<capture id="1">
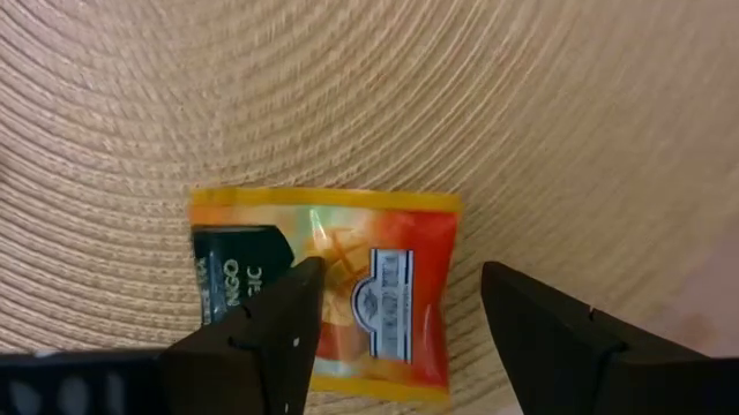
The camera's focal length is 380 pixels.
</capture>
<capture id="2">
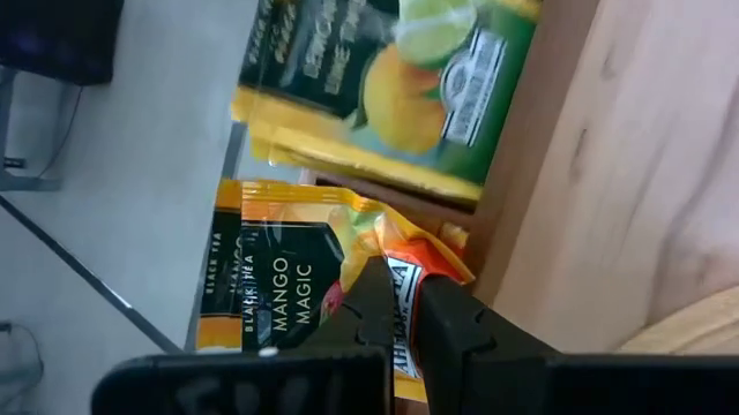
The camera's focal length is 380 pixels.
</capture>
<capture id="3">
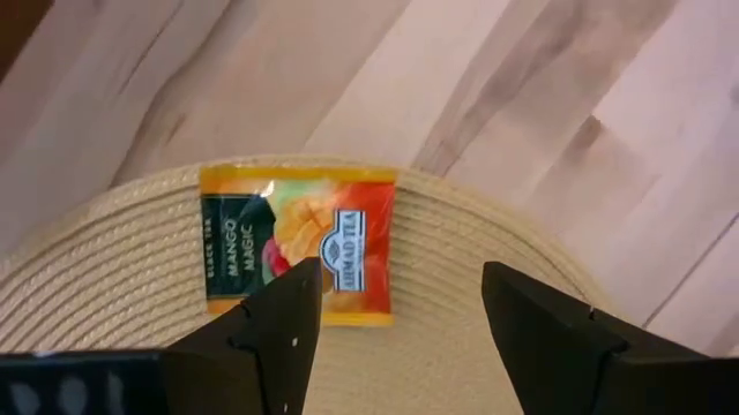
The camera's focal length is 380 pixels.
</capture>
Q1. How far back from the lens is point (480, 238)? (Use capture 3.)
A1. 163mm.

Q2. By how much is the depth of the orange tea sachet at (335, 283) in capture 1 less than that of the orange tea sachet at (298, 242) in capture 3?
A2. 40mm.

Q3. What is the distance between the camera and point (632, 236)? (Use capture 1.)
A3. 113mm.

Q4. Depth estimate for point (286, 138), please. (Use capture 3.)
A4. 154mm.

